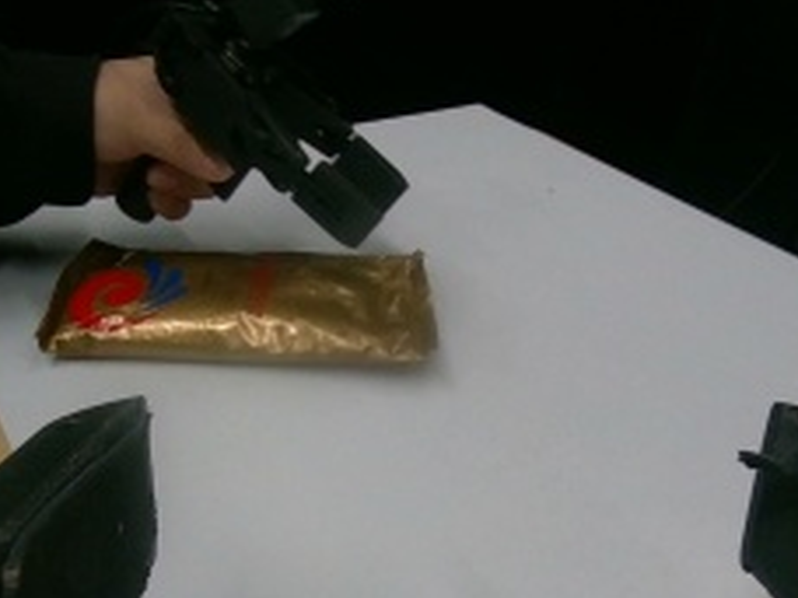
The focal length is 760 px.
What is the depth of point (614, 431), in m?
0.36
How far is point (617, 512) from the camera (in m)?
0.32
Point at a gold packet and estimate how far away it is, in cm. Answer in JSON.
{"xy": [159, 305], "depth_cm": 38.5}
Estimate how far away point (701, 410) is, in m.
0.38
